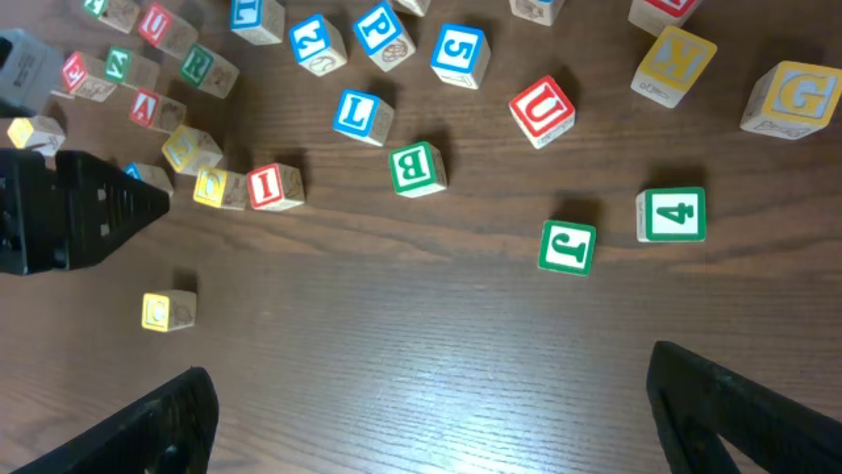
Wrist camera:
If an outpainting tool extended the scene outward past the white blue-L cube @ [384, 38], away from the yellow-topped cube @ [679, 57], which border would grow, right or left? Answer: Left
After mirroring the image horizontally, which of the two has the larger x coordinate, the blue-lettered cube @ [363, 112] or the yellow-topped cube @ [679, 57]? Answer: The blue-lettered cube
